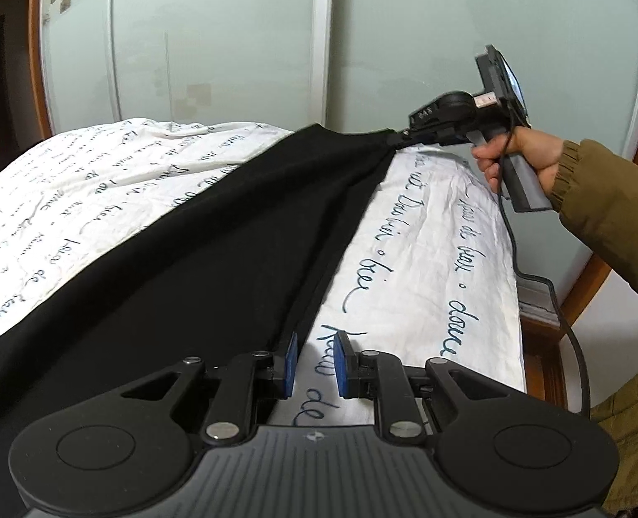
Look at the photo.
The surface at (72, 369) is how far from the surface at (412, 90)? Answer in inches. About 27.2 in, straight-line.
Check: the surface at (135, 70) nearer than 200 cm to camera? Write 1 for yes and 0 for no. 1
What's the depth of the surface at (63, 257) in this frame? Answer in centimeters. About 21.9 cm.
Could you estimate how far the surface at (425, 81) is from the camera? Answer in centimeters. 54.2 cm or so.
